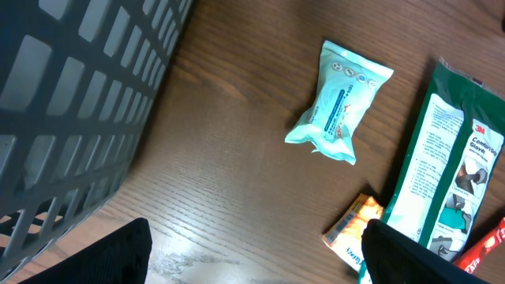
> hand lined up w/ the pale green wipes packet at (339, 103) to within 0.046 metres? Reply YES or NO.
NO
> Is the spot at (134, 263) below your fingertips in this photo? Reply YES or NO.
YES
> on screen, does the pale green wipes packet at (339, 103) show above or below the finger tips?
above
